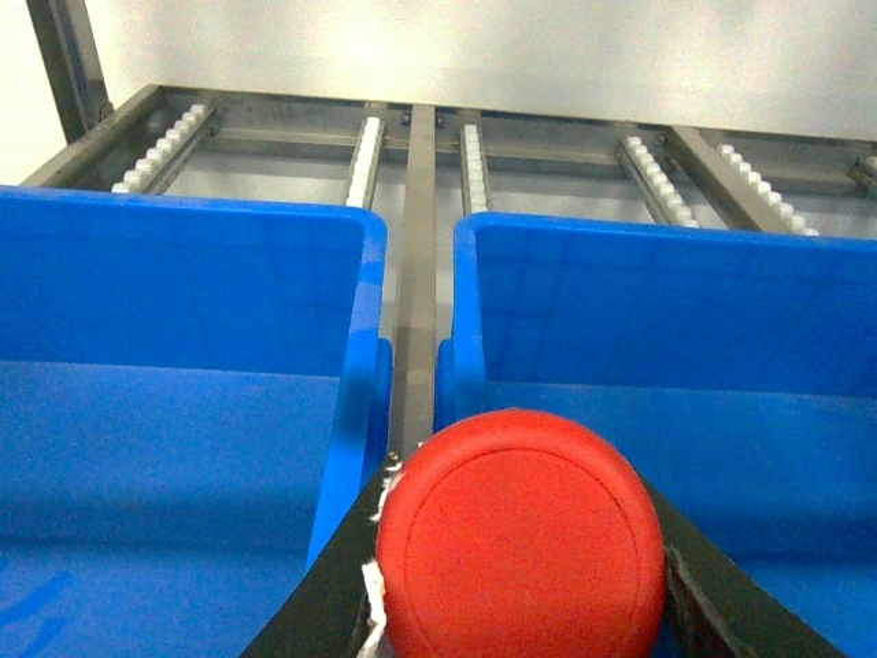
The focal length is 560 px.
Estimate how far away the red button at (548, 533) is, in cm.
7.1
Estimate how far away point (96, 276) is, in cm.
39.7
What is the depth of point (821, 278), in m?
0.415
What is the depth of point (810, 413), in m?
0.492
